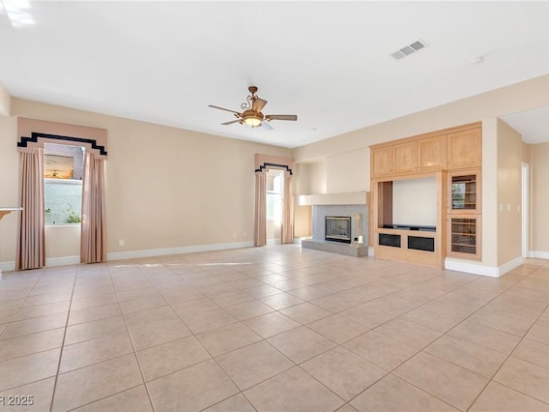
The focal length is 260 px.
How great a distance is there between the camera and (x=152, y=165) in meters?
6.43

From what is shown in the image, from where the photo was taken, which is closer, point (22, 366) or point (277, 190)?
point (22, 366)

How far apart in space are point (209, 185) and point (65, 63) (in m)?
3.90

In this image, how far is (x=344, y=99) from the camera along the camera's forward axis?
4761mm

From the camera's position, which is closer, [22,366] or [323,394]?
[323,394]

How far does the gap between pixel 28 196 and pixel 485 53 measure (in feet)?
25.3

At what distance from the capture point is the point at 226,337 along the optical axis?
7.96ft

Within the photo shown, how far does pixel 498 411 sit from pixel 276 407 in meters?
1.27

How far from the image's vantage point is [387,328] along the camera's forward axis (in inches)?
98.3

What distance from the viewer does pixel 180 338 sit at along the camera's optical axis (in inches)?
95.5

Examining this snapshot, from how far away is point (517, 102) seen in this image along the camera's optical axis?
397cm

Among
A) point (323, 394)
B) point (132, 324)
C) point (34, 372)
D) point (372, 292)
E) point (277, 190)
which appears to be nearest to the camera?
point (323, 394)

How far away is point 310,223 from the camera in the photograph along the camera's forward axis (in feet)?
31.8

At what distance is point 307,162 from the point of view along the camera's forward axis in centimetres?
933

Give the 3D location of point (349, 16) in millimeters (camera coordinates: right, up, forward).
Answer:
(787, 1969, 2709)

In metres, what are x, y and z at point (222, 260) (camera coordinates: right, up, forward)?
(-1.12, -1.20, 5.87)

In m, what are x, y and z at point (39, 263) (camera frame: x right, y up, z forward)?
(-4.42, -1.08, 5.22)

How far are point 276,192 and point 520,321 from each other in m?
6.96

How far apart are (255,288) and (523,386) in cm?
290

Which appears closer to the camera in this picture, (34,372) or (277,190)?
(34,372)

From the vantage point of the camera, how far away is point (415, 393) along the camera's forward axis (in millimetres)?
1627

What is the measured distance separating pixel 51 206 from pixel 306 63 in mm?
5718

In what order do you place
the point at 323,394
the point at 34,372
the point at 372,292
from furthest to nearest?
1. the point at 372,292
2. the point at 34,372
3. the point at 323,394
